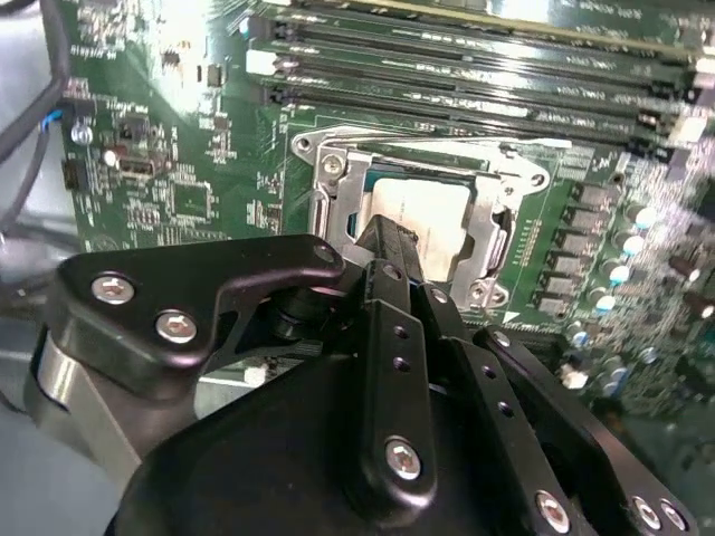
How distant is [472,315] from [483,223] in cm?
5.3

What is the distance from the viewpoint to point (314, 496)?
61 mm

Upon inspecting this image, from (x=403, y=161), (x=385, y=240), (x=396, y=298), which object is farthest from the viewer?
(x=403, y=161)

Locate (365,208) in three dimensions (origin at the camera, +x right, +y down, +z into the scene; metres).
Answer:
(0.004, -0.023, 0.181)

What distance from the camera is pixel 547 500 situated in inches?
2.68

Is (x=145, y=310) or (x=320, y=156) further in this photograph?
(x=320, y=156)

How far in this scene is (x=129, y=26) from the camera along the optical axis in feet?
0.520

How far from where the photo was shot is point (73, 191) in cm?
18.8

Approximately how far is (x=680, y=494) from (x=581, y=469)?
0.152m

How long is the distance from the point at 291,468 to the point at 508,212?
14.9cm

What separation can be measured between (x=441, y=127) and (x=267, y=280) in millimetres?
106

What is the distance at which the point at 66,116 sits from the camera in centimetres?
17.4

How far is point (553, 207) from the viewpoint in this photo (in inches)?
7.32

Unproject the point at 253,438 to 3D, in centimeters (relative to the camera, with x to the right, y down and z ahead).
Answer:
(-1.5, 2.6, 6.5)

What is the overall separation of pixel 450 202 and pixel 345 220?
1.70 inches

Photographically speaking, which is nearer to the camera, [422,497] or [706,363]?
[422,497]

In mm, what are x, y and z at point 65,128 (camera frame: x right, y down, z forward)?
(-117, -55, 177)

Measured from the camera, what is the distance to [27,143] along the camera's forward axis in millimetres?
193

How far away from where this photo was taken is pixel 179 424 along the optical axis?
0.226 ft

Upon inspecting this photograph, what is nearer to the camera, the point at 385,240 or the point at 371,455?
the point at 371,455

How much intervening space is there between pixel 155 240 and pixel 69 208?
49mm

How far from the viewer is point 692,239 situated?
0.191 metres

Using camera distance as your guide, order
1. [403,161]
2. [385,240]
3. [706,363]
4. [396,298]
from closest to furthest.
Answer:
[396,298], [385,240], [403,161], [706,363]
